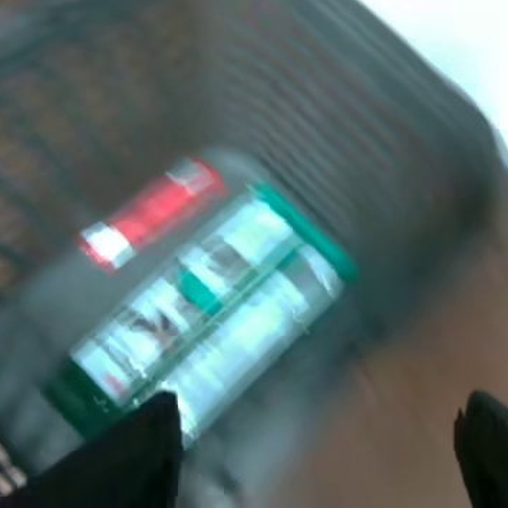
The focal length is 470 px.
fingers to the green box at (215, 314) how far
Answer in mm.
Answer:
390
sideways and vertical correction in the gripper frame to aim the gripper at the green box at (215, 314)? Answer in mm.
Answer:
left: 104, down: 193
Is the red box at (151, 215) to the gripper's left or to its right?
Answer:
left
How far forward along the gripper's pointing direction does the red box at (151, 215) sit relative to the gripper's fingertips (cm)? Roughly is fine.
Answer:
39
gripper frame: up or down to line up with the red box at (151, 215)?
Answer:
down
